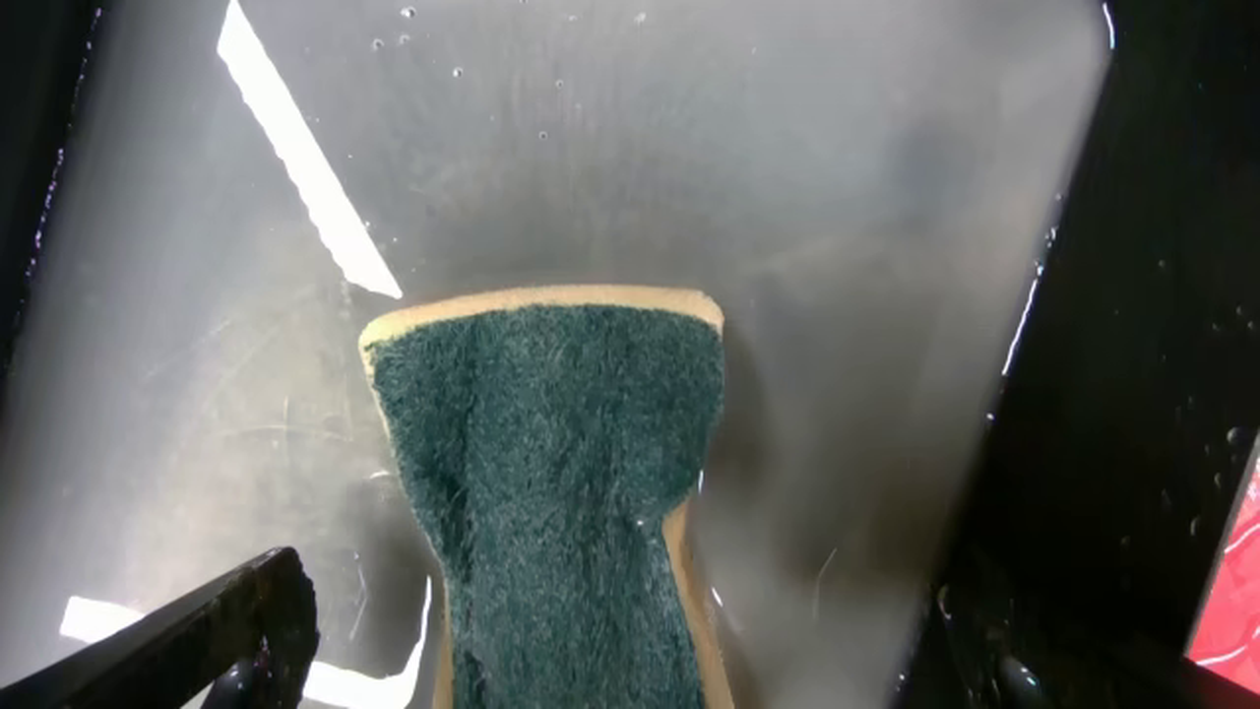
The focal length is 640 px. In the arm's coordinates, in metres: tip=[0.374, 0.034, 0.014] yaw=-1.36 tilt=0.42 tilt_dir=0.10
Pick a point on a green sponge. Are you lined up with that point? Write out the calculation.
Green sponge: at (552, 491)
Where the gripper would land: (624, 582)
Offset right in the picture ≈ -0.011 m
Offset up in the picture ≈ 0.015 m
Picture right, in the arm's axes = (cos(yaw), sin(yaw)) = (cos(-1.36), sin(-1.36)) = (0.209, -0.978)
Picture up, in the arm's axes = (-sin(yaw), cos(yaw)) = (0.978, 0.209)
Move = offset right × picture right + offset up × picture up = -0.011 × (0.209, -0.978) + 0.015 × (0.978, 0.209) = (0.012, 0.014) m
New position = tip + move = (0.374, 0.034) + (0.012, 0.014) = (0.386, 0.048) m
Distance to move = √(0.012² + 0.014²) = 0.018 m
Lined up (within 0.02 m)? 0.018 < 0.02, so yes
